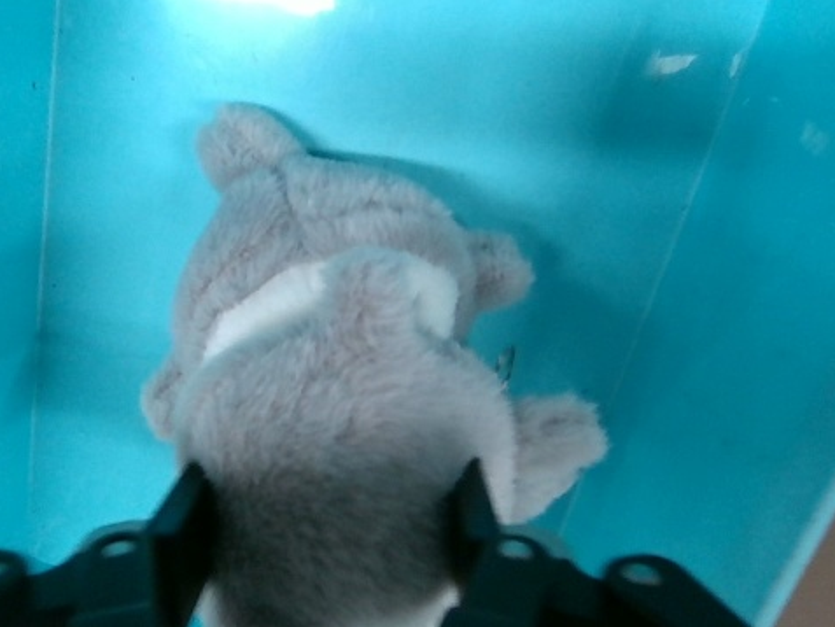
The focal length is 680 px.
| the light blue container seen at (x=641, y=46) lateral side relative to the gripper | Right |
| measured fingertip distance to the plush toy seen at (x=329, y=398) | 0.046 metres |
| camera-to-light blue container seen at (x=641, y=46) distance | 0.215 metres |
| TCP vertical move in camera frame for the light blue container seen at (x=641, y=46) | Up |
